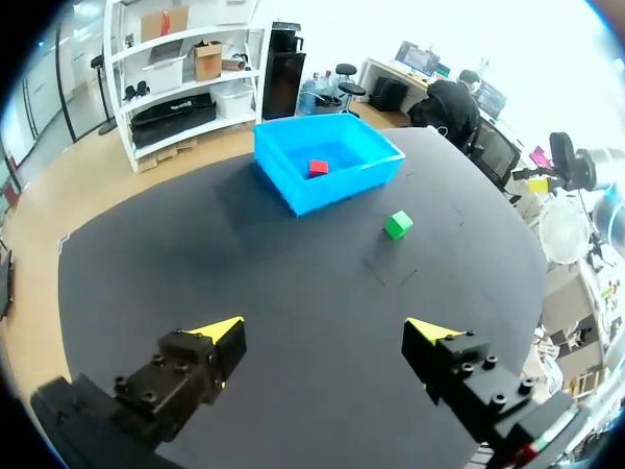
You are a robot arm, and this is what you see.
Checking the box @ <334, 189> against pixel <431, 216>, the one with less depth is the box @ <334, 189>.
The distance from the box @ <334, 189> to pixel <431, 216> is 21.4 cm.
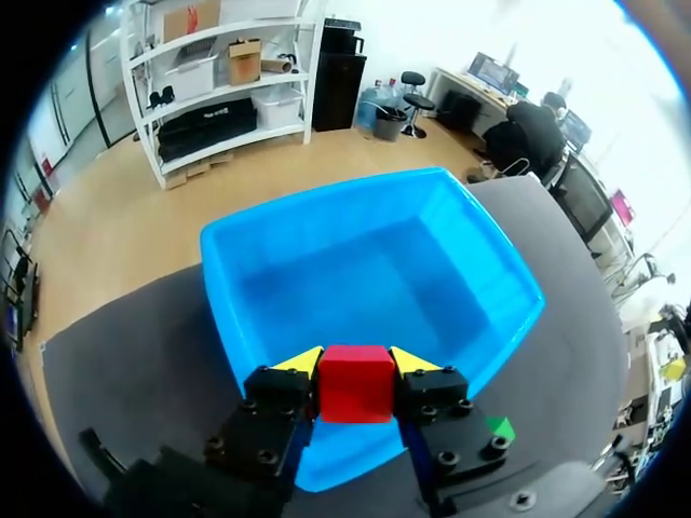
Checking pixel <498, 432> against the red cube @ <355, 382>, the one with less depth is the red cube @ <355, 382>.
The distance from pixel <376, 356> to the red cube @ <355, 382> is 1.4 cm.
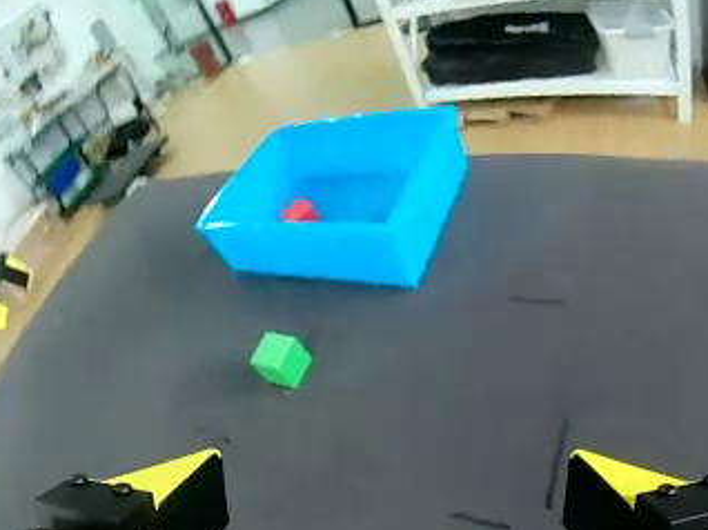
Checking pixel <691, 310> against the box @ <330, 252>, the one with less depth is pixel <691, 310>.
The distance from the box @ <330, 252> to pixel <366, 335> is 7.3 cm.
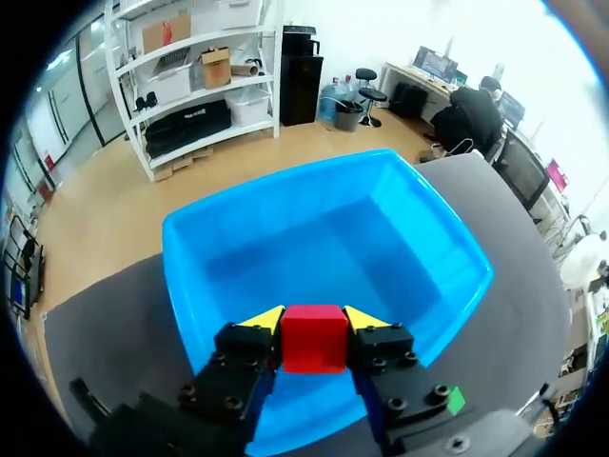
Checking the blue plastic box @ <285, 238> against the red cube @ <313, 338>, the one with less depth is the red cube.
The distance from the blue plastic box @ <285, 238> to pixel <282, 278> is 4.1 cm.
